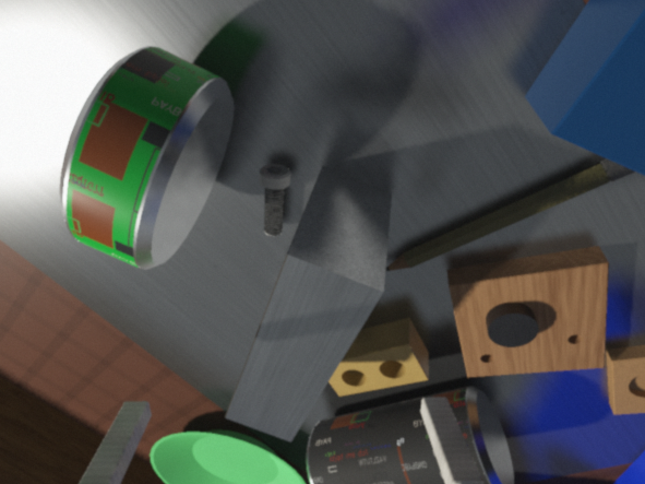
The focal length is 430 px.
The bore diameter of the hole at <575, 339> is 7 millimetres.
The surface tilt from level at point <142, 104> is 54°.
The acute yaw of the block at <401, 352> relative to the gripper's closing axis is 29°.
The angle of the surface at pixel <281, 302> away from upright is 90°.
